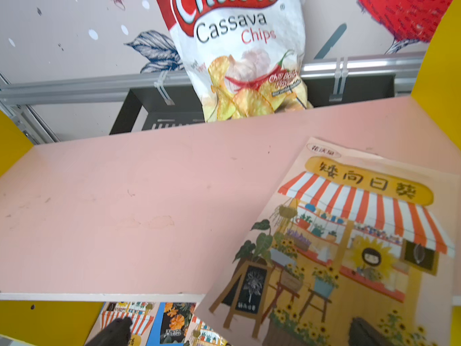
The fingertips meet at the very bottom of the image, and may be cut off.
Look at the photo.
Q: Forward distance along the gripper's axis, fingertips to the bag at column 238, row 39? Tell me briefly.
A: Something like 9.6 inches.
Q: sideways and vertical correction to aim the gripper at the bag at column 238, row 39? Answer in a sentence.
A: Shift it 0.0 inches right and 4.9 inches up.
